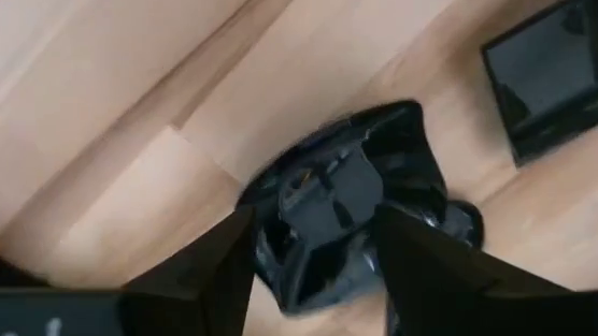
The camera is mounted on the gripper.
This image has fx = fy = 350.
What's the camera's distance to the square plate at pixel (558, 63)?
14.6 centimetres
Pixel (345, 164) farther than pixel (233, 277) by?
6.2 centimetres
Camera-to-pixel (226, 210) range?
16.0 centimetres
